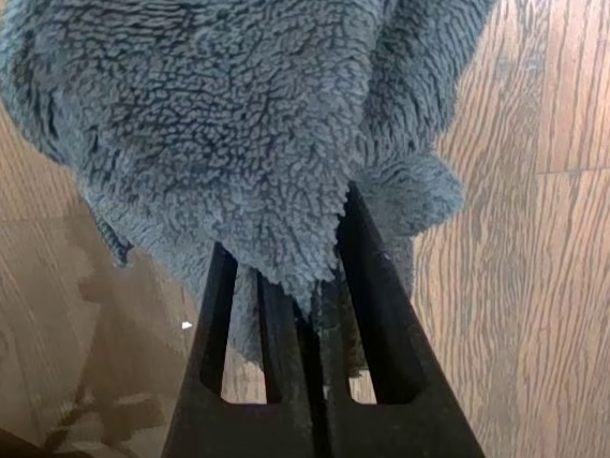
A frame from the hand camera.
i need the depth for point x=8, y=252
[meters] I'd say 0.477 m.
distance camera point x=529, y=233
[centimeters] About 49.7 cm.
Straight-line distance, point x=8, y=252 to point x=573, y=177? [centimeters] I get 39.8 cm.
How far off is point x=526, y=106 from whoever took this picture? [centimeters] About 46.1 cm from the camera.
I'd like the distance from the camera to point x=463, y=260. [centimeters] Roughly 50.1 cm from the viewpoint.
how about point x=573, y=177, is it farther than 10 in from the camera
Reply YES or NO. YES
